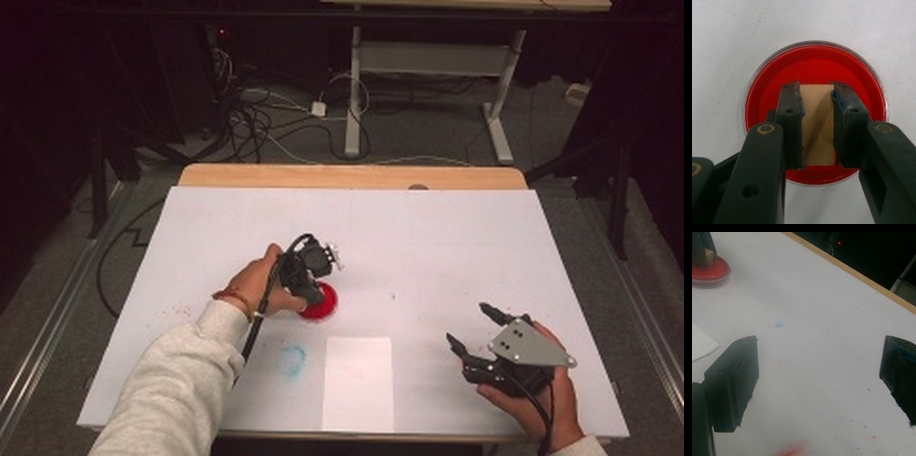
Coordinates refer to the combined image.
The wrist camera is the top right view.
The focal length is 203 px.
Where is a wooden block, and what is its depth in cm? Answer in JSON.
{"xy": [818, 126], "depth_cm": 9.1}
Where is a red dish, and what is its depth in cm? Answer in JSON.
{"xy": [816, 62], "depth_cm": 10.7}
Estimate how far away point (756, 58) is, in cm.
12.0
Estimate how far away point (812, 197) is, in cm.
12.7
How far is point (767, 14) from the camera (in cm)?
11.7
